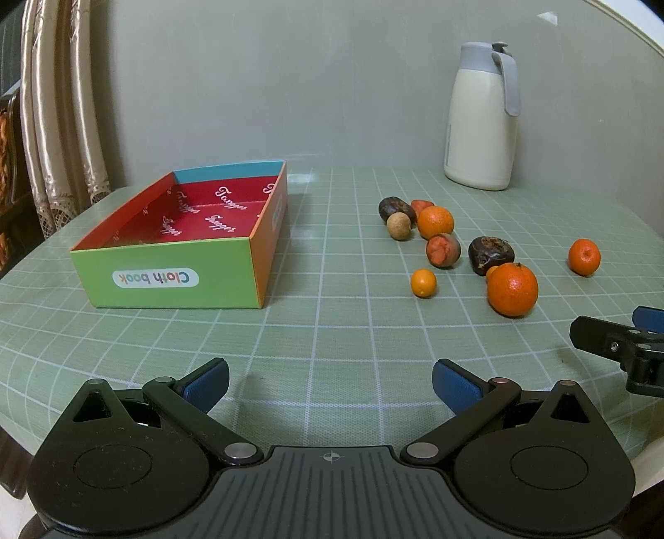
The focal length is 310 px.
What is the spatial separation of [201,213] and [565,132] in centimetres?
76.0

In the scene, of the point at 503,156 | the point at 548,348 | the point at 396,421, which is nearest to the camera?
the point at 396,421

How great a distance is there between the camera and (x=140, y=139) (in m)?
0.567

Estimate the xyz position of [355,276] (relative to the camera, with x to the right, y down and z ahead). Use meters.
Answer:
(0.020, -0.008, 0.260)

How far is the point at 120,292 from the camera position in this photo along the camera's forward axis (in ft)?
0.681

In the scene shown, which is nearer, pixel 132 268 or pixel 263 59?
pixel 132 268

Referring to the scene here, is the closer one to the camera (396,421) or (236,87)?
(396,421)

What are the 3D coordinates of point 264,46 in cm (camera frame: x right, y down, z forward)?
(-12.9, -46.8, 46.1)

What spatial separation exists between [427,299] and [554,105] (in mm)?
627

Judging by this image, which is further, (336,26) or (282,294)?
(336,26)

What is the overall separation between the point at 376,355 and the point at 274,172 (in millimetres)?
296

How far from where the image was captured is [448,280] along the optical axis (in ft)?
0.832

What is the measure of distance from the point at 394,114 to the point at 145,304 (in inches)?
21.39

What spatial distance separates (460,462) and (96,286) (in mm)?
270

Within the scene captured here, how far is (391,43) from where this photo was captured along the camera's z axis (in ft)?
1.467

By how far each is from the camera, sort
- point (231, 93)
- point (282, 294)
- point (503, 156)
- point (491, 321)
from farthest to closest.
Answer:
1. point (231, 93)
2. point (503, 156)
3. point (282, 294)
4. point (491, 321)

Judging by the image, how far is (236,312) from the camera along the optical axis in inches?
8.71

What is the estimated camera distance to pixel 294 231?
338 mm

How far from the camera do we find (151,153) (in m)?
0.588

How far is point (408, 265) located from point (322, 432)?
0.581ft

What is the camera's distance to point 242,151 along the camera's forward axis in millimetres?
588

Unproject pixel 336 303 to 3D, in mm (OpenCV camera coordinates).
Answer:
(4, 13, 231)

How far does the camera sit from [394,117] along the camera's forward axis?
21.03 inches
